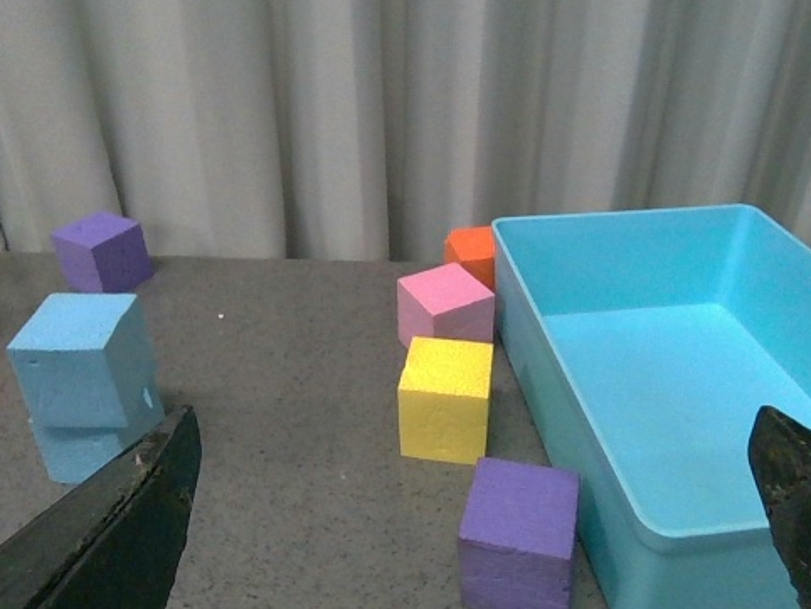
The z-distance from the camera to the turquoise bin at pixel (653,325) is 60.6 centimeters.
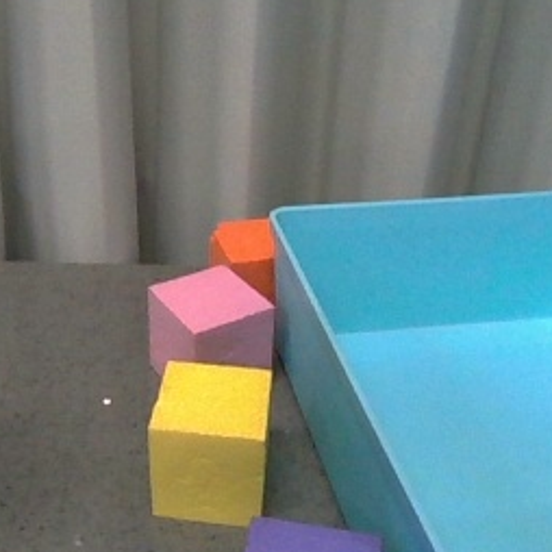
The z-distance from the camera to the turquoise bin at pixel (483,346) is 60.6 centimeters.
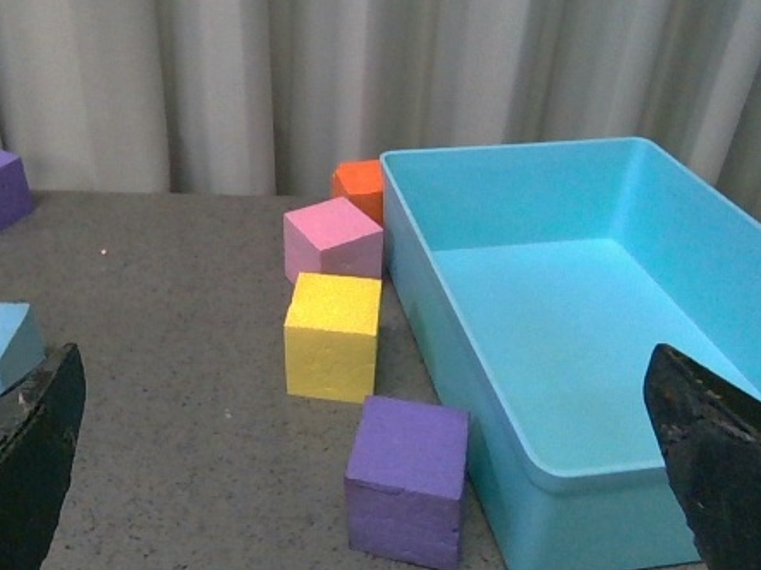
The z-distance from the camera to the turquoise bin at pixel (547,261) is 60.5 centimeters.
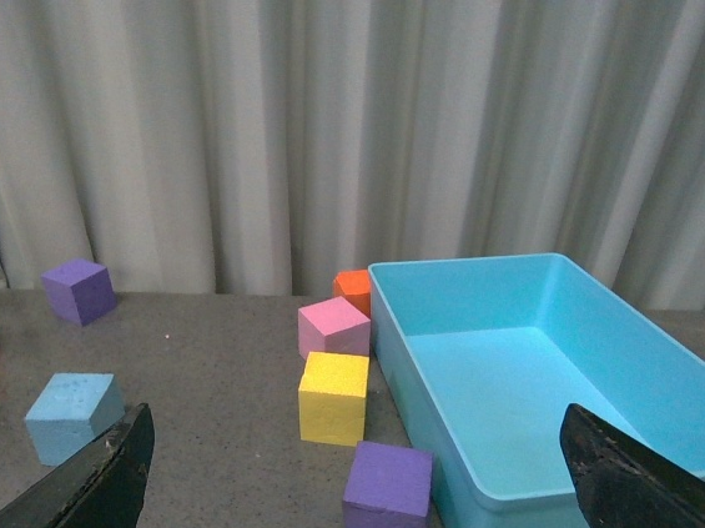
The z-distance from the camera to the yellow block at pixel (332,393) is 42.8 centimeters.
